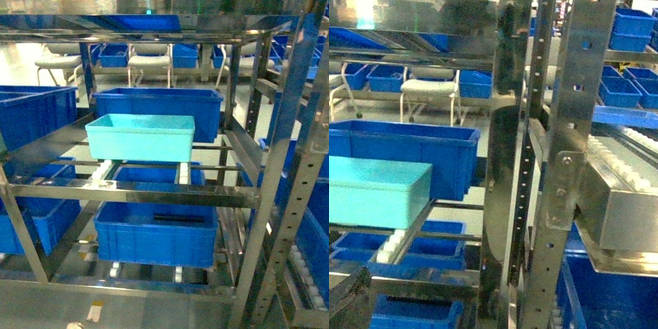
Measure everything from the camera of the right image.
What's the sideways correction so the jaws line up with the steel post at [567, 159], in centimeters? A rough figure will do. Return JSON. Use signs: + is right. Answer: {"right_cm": 10}
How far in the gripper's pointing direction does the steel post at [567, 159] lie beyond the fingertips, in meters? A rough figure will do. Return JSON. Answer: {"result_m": 0.38}
